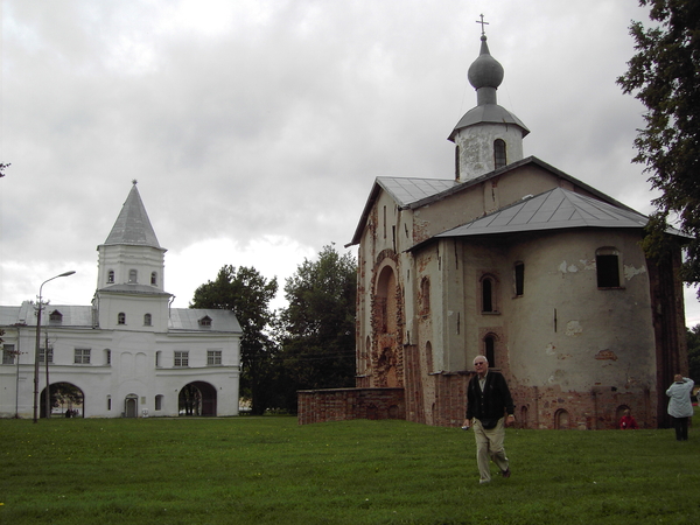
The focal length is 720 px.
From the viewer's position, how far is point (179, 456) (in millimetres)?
14047

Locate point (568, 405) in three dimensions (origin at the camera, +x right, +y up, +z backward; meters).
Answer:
(6.70, -4.38, -22.05)

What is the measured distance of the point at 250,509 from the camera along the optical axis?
8250 mm

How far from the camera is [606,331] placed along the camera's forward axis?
71.7 feet

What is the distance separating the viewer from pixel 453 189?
28656 millimetres

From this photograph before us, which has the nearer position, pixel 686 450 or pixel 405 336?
pixel 686 450

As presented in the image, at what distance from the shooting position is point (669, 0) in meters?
14.9

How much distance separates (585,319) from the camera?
22.0 meters

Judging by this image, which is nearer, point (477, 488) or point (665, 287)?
point (477, 488)

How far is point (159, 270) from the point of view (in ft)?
185

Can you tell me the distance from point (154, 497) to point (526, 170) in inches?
927

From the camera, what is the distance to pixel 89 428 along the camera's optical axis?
25.9 m

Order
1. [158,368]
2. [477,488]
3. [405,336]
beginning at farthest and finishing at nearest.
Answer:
[158,368]
[405,336]
[477,488]

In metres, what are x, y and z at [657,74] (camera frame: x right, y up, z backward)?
(6.54, 4.01, -15.30)

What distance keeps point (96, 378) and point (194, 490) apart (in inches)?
1825

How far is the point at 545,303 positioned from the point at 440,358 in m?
4.25

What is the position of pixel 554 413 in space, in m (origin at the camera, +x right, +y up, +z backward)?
(6.37, -4.70, -22.39)

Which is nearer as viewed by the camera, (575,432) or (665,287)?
(575,432)

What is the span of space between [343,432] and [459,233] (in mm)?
8092

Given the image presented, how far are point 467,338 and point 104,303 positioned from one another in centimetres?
3653

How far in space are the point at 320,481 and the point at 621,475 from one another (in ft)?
13.8

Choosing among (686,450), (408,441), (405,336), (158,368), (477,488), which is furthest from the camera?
(158,368)

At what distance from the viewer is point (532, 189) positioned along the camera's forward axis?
29422 millimetres
